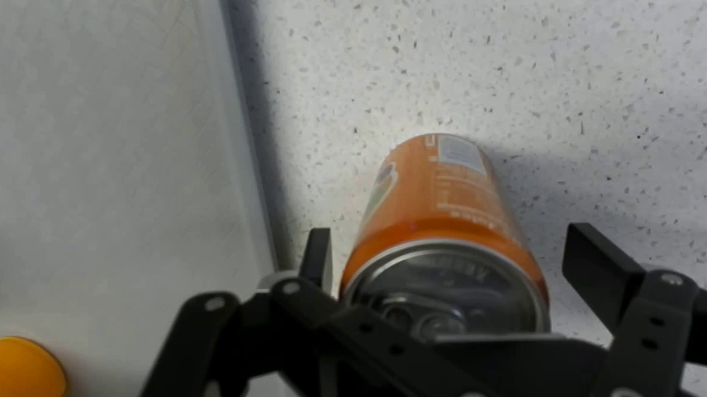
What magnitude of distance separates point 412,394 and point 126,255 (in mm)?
222

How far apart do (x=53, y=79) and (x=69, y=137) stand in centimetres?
2.9

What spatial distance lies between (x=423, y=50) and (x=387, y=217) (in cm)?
9.1

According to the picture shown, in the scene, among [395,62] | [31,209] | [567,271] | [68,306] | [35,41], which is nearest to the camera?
[567,271]

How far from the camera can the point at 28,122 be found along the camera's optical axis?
0.225 meters

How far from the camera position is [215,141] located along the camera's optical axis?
0.212 metres

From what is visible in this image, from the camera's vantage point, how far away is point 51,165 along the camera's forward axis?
0.762 ft

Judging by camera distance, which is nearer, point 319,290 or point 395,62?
point 319,290

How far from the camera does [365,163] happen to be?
0.680ft

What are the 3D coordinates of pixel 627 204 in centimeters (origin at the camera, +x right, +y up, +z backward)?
(12.5, -0.3, -19.4)

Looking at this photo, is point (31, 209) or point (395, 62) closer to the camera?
point (395, 62)

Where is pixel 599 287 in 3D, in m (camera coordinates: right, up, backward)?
(0.077, -0.028, -0.134)

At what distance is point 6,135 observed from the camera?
0.230 m

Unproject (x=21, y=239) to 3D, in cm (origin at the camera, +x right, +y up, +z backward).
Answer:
(-19.0, -2.4, -25.4)

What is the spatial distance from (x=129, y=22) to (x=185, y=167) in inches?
2.75

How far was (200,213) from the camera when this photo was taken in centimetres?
22.9

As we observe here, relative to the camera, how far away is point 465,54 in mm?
181

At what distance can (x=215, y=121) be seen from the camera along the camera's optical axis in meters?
0.209

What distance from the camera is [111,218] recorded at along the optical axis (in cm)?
23.9

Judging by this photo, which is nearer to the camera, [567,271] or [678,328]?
[678,328]

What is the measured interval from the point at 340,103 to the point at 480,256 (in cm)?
11.2

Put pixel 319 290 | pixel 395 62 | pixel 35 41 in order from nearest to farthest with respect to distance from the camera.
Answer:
pixel 319 290, pixel 395 62, pixel 35 41

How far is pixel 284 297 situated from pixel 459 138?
11.4 centimetres
